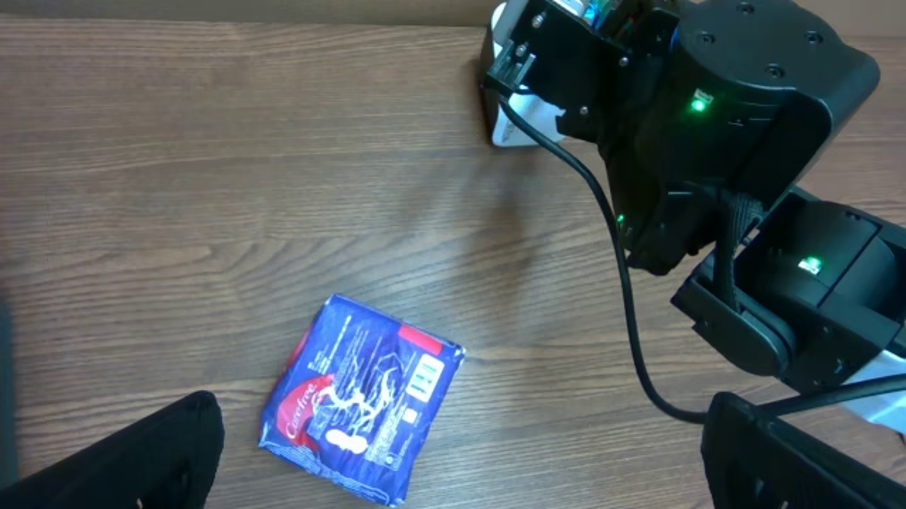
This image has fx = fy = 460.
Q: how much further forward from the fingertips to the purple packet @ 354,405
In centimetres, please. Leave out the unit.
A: 18.5
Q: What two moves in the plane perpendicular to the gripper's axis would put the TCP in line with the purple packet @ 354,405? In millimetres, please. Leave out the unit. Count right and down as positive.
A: -74, 176
